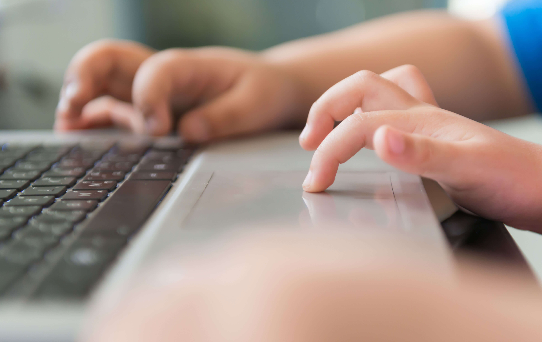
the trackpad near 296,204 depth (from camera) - 14 cm
